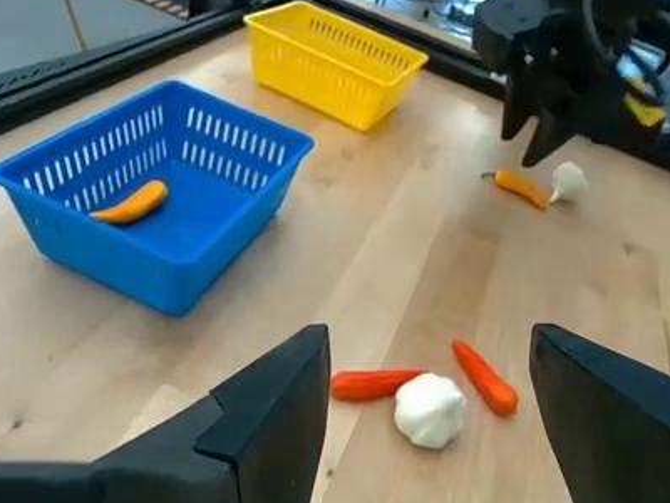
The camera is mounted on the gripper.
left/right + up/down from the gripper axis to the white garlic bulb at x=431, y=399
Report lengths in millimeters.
The sideways and vertical offset from the gripper's axis to the white garlic bulb at x=431, y=399 is 14 mm to the right and 101 mm down.
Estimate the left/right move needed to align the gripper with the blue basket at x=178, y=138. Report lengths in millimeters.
For the blue basket at x=178, y=138: 155 mm to the left.
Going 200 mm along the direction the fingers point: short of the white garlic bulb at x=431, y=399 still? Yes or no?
no
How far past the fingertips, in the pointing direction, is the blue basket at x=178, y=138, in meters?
Approx. 0.295 m.
